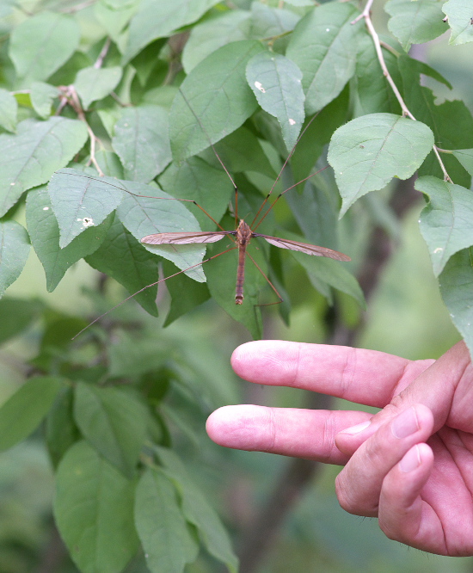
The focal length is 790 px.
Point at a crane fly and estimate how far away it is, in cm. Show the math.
Pixel: (236, 236)
Opposite edges: (82, 331), (316, 171)
Size in the image = √((316 − 82)² + (331 − 171)²) = 283 px
Real size ≈ 10.7 cm
Depth = focal length × real size ÷ size in the image = 790 × 10.7 ÷ 283 = 29.9 cm
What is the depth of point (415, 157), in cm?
25.1
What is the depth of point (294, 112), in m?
0.27
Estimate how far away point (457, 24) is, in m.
0.26
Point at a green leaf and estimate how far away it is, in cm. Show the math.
Pixel: (212, 100)
Opposite edges: (175, 159), (250, 40)
Size in the image = √((250 − 175)² + (159 − 40)²) = 141 px
Real size ≈ 5.1 cm
Depth = focal length × real size ÷ size in the image = 790 × 5.1 ÷ 141 = 28.6 cm
